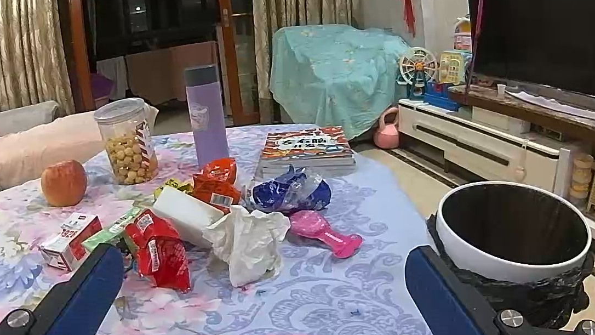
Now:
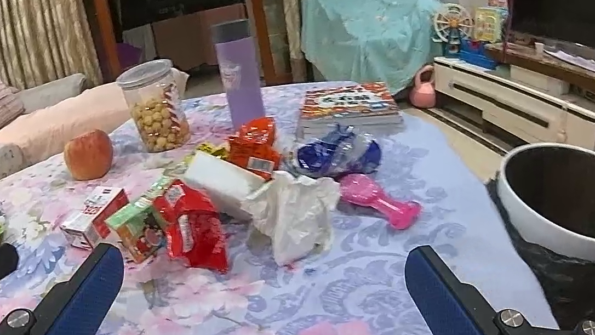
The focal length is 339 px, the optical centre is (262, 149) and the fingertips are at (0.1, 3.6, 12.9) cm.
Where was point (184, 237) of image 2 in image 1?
[153, 259]
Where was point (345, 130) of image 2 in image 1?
[298, 171]
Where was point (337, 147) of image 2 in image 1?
[289, 186]
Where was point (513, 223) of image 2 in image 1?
[447, 252]
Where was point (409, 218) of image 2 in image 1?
[351, 249]
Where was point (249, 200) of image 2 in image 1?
[209, 230]
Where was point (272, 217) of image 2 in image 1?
[229, 245]
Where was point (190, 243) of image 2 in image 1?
[157, 264]
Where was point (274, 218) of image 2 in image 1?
[230, 246]
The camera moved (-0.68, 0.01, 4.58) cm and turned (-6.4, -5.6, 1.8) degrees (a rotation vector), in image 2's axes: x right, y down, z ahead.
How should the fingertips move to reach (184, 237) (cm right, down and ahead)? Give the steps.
Same point in image 1: (153, 259)
Lens distortion: too large to triangulate
Depth ≈ 27.9 cm
Right of the camera ≈ -6.7 cm
Down from the camera ≈ 7.6 cm
From the fingertips = (right, down, depth) − fingertips = (-6.7, 7.6, 27.9) − (0.1, 3.6, 12.9) = (-6.8, 4.0, 15.0) cm
If I closed now, would that point be between the fingertips? no
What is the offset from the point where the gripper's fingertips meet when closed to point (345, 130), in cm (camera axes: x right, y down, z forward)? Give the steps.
Same point in image 1: (298, 171)
Lens distortion: too large to triangulate
Depth ≈ 36.4 cm
Right of the camera ≈ 9.1 cm
Down from the camera ≈ -2.1 cm
From the fingertips = (right, down, depth) − fingertips = (9.1, -2.1, 36.4) − (0.1, 3.6, 12.9) = (9.0, -5.7, 23.5) cm
If I closed now, would that point be between the fingertips? no
